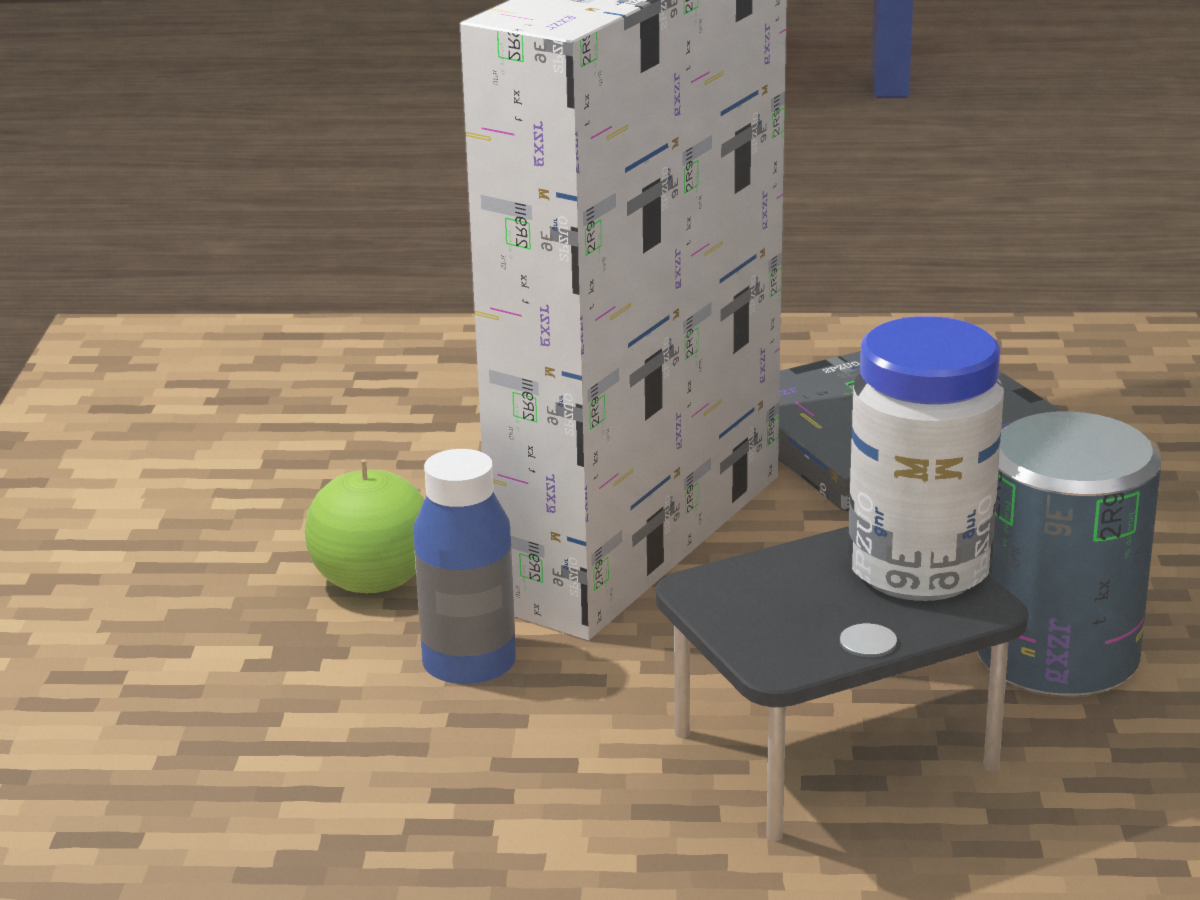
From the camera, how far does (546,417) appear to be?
102.1 centimetres

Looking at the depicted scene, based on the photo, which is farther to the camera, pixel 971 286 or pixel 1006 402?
pixel 971 286

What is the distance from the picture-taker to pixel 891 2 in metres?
3.556

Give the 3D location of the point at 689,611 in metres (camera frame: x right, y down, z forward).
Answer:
(0.037, 0.067, 0.940)

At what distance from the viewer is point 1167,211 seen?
10.426 feet

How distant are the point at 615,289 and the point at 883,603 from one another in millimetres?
186

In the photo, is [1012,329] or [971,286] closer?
[1012,329]

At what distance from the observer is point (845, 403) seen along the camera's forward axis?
1233 mm

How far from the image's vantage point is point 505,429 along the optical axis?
103.7cm

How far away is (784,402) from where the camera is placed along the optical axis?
4.054ft

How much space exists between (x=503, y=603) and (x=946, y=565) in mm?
210

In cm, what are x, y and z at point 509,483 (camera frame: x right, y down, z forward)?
(-4.2, 1.5, 105.0)

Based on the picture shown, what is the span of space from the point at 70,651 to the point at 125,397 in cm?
27.2

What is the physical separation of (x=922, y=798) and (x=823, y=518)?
24.1 centimetres

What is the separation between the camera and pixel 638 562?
1088 millimetres

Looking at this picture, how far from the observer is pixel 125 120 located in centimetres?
361.0

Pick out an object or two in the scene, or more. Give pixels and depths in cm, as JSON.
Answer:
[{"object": "coin", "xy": [868, 640], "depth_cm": 91.3}, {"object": "jar", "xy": [925, 457], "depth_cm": 90.6}]

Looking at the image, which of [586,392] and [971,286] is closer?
[586,392]
